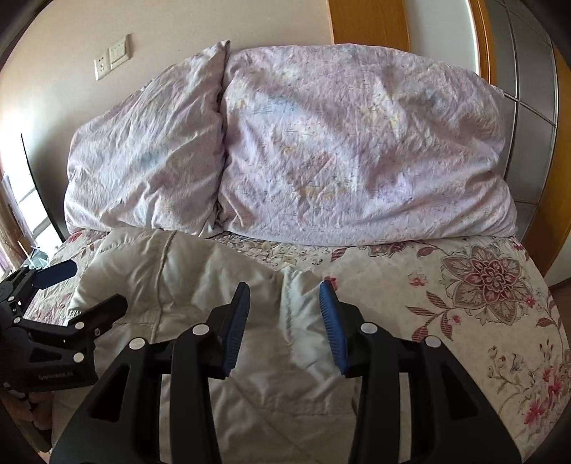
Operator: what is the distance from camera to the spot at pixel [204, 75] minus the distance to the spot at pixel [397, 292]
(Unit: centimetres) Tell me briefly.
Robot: By about 6 cm.
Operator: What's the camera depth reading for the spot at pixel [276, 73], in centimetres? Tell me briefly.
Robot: Depth: 30 cm.
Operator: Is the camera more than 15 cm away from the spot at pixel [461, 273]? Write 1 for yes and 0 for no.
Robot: 1
